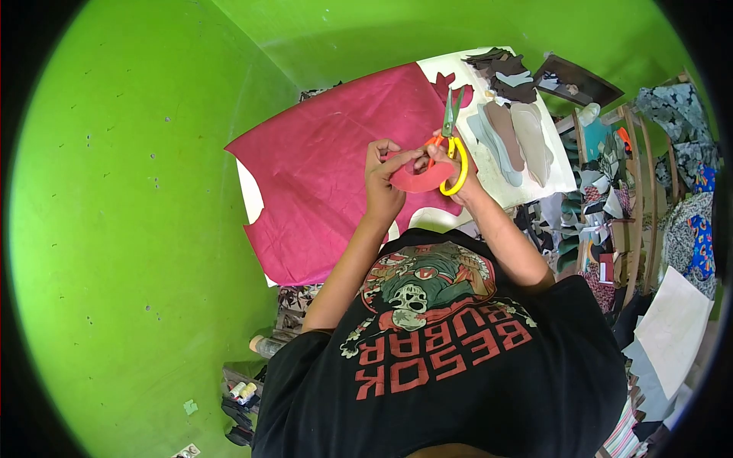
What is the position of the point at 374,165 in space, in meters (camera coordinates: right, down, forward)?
(0.004, -0.101, 0.380)

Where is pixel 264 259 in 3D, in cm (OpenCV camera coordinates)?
(-39.1, 12.1, 78.7)

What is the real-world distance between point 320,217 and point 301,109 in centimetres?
40.7

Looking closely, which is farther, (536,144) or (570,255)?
(570,255)

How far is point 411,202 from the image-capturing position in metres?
0.695

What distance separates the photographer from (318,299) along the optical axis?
40.5 centimetres

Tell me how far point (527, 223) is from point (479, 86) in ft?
3.263

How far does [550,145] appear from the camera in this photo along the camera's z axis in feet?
1.972

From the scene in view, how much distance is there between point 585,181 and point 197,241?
170.9cm

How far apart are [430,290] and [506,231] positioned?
0.186m

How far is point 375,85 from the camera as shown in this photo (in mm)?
713

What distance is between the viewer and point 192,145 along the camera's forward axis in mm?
706

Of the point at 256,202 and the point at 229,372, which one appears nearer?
the point at 256,202

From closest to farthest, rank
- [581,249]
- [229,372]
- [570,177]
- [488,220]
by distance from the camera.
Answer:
1. [488,220]
2. [570,177]
3. [581,249]
4. [229,372]

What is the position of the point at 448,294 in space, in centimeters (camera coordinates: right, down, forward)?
(9.9, 8.9, 28.8)

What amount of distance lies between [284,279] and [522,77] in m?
1.098

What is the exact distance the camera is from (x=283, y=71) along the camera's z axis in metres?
1.168

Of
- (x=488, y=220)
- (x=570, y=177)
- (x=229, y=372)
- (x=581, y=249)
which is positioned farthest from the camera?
(x=229, y=372)

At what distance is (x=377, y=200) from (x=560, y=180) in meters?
0.685

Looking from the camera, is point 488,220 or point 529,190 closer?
point 488,220

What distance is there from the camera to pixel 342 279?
1.324 ft

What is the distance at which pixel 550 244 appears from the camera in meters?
1.235

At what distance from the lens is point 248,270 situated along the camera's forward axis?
1201mm
